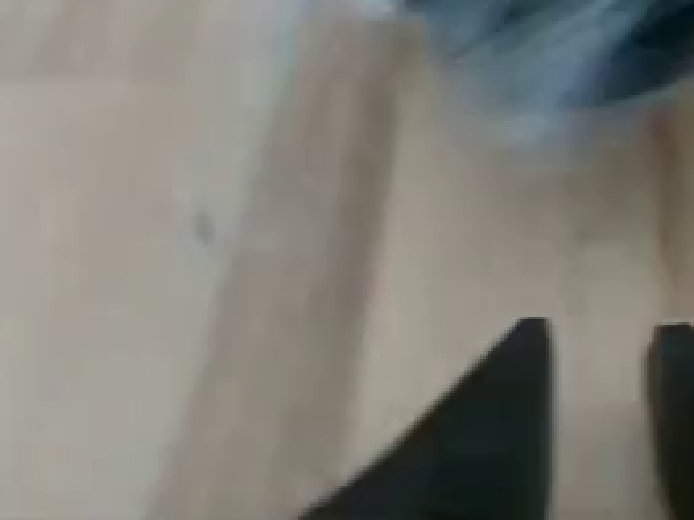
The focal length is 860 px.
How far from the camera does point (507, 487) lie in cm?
6.5

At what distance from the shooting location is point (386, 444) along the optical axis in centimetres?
12.2

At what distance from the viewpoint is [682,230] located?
0.414 ft

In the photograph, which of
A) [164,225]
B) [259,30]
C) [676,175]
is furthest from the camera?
[259,30]

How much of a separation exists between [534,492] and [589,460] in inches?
1.70

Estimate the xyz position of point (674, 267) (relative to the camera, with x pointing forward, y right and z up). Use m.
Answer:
(0.124, 0.049, -0.001)

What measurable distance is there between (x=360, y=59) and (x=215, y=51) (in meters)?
0.030

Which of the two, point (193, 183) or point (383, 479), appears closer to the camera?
point (383, 479)

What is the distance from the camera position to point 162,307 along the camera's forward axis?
0.143 m

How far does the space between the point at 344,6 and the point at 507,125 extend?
0.046 metres

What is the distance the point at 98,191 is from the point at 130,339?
0.032 metres

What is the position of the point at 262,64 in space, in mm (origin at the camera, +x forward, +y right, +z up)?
(167, -15, 37)

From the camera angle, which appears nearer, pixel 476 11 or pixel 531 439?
pixel 531 439

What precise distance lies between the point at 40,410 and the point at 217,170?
1.84 inches

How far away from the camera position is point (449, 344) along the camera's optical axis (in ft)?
0.416

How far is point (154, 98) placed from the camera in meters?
0.169

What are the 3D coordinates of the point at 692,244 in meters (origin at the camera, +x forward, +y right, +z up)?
(0.125, 0.052, 0.002)

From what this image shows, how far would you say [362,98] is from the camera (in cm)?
15.7

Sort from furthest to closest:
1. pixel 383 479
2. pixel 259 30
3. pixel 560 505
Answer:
pixel 259 30 > pixel 560 505 > pixel 383 479

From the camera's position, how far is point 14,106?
17.7 cm

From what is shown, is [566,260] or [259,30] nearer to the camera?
[566,260]

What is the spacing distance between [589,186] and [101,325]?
0.080 meters

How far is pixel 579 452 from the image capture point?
11.4 centimetres
